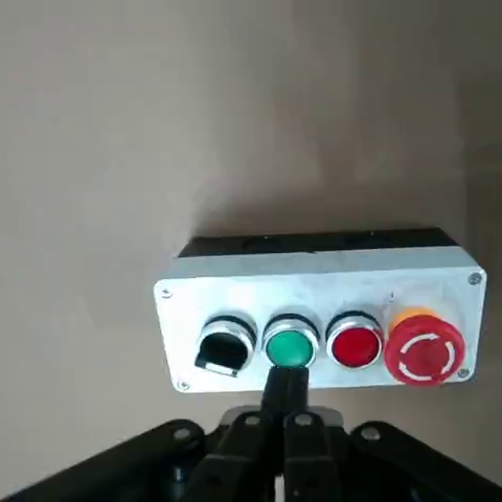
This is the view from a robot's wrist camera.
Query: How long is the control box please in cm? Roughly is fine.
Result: 17 centimeters
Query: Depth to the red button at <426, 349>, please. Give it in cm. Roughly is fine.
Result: 19 centimeters
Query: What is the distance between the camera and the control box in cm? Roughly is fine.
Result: 21 centimeters
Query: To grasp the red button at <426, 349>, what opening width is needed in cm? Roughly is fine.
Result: 4 centimeters
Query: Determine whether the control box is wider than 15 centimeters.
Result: no
